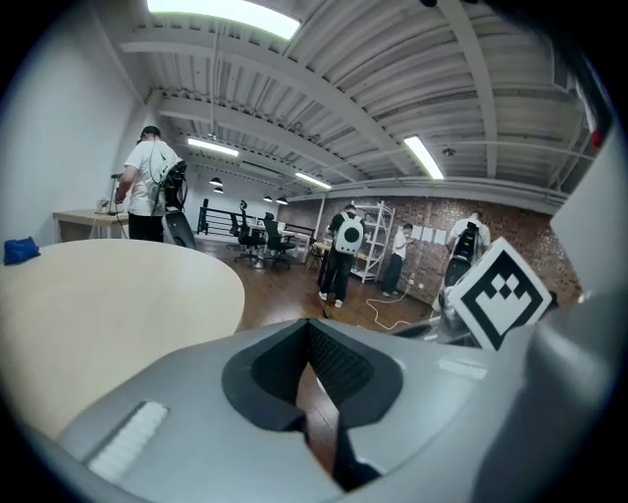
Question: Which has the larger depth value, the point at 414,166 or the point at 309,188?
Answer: point at 309,188

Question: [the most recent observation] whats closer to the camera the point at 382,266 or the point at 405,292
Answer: point at 405,292

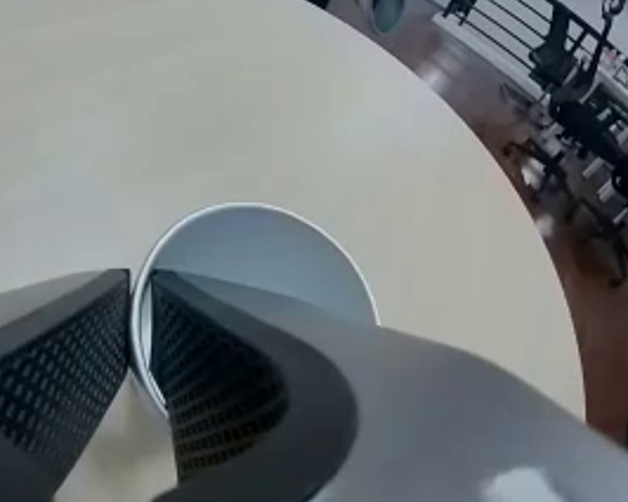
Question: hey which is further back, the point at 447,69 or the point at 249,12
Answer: point at 447,69

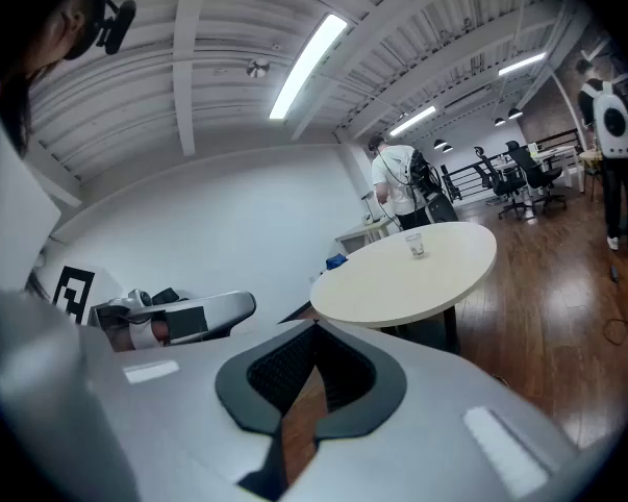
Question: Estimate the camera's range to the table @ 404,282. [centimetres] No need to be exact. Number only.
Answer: 50

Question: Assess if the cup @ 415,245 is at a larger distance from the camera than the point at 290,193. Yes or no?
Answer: no

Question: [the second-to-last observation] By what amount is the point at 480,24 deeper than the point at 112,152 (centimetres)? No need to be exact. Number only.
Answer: 340

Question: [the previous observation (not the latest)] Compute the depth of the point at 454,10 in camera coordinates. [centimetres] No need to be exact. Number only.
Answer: 358

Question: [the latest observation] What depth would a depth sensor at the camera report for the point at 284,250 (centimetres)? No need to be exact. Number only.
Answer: 222

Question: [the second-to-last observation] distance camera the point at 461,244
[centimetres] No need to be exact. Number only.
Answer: 31

